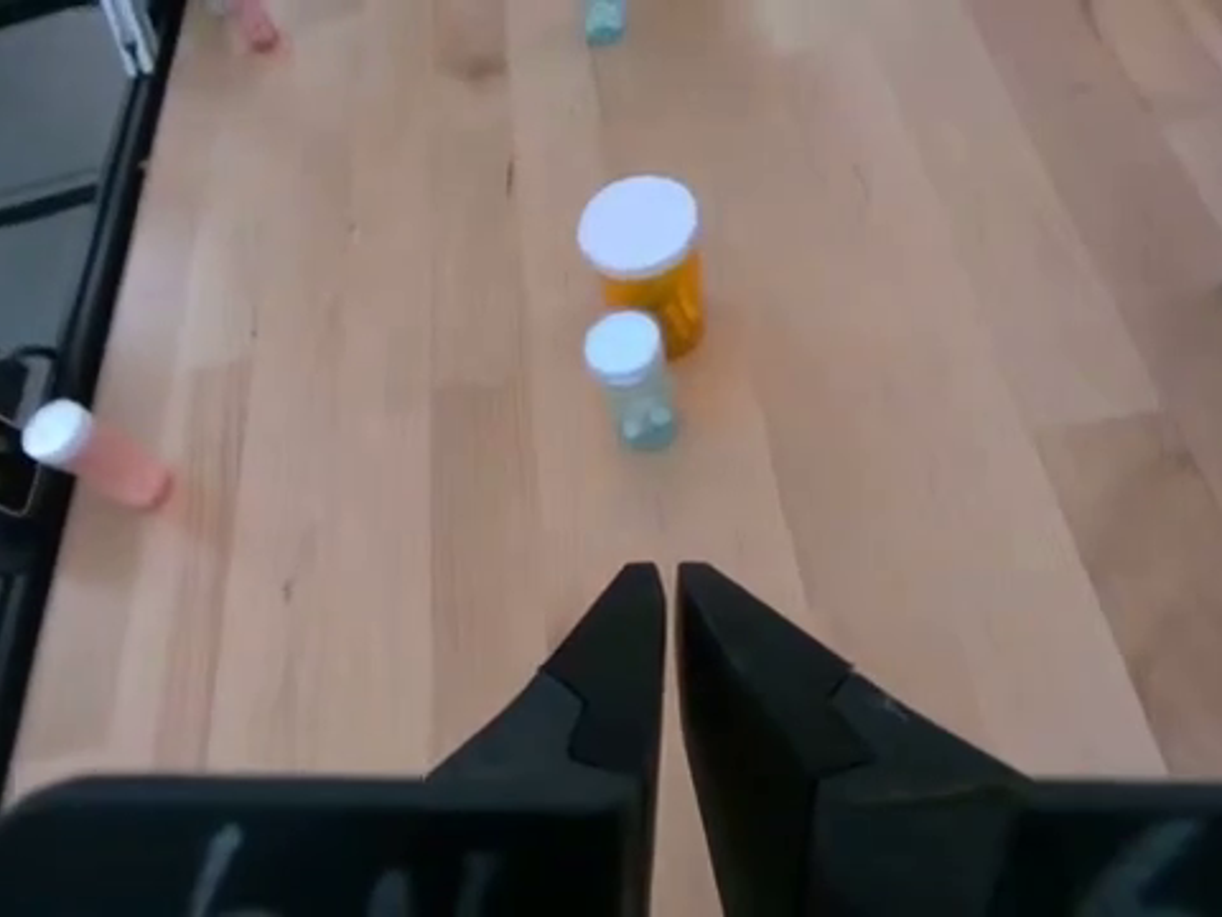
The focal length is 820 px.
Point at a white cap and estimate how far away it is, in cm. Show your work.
Position in the image: (640, 220)
Opposite edges: (579, 227), (696, 227)
Apparent size = 696 - 579 = 117 px
Real size ≈ 4.4 cm
Distance from the camera = focal length · real size / apparent size = 820 · 4.4 / 117 = 30.8 cm
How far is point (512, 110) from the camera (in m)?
0.451
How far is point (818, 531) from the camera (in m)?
0.304
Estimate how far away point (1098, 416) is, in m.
0.299
